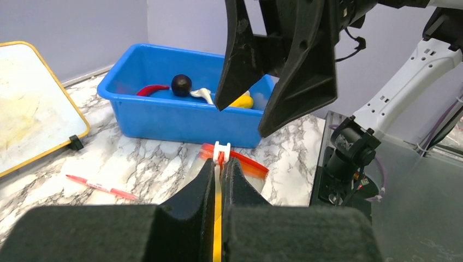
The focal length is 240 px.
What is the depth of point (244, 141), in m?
0.569
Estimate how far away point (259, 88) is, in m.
0.683
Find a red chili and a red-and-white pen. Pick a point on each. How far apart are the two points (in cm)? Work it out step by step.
Red chili: pixel (148, 89), depth ≈ 67.8 cm
Red-and-white pen: pixel (119, 193), depth ≈ 42.2 cm
Offset across the image ≈ 23.7 cm
Depth offset = 67.8 − 42.2 = 25.6 cm
Distance = √(offset across the image² + depth offset²) = √(23.7² + 25.6²) = 34.9 cm
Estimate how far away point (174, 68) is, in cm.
71.4
